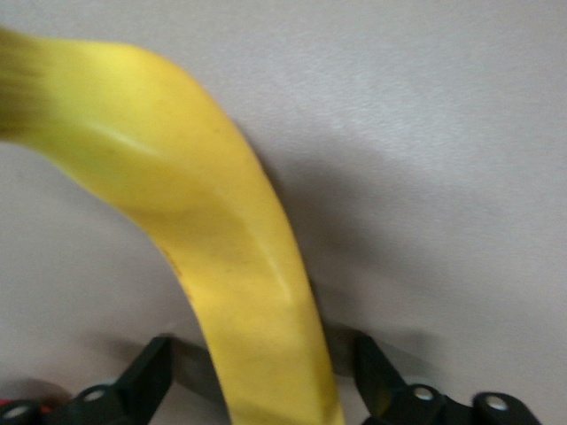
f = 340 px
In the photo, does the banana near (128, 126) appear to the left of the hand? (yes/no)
yes
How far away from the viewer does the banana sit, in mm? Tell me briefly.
The camera is 84 mm from the banana.
